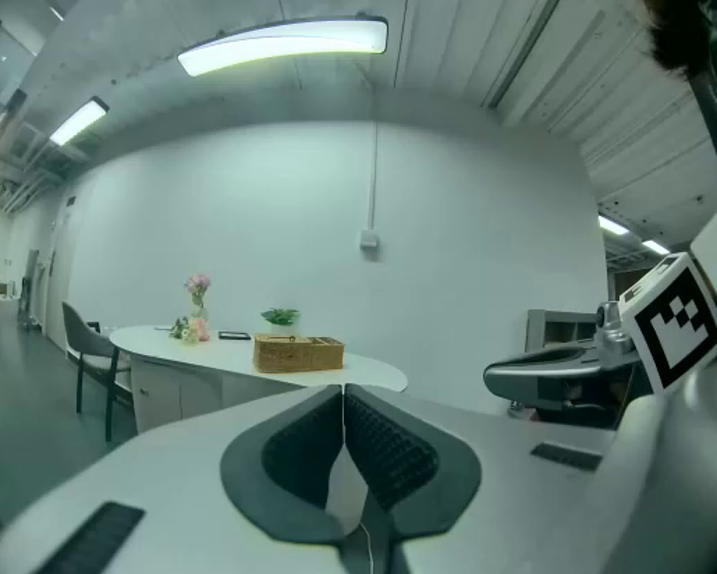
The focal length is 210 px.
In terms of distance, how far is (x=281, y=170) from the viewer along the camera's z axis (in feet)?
3.888

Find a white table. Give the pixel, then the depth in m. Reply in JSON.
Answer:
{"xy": [373, 372], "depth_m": 0.748}

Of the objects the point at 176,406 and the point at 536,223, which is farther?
the point at 536,223

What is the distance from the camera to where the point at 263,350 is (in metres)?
0.594

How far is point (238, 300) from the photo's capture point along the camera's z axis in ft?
3.611

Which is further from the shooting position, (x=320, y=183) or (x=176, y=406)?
(x=320, y=183)

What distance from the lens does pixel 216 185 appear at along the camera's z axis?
1175 millimetres

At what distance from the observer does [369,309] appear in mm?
1111

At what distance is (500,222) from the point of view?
1.177 m

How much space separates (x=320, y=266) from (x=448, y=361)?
2.879 feet

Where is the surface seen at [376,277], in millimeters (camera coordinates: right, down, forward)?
(98, -49, 1129)

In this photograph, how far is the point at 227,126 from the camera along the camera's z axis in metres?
1.231

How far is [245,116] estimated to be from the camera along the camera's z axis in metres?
1.242

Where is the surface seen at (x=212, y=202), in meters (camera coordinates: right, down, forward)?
(-0.967, -0.564, 1.163)

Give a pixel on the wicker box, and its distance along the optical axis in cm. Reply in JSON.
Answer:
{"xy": [297, 353], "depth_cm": 65.4}

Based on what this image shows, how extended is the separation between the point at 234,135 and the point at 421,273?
64.89 inches

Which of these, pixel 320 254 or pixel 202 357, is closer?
pixel 202 357

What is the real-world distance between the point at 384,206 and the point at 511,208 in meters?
0.862

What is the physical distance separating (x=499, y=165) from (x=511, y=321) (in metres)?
1.061
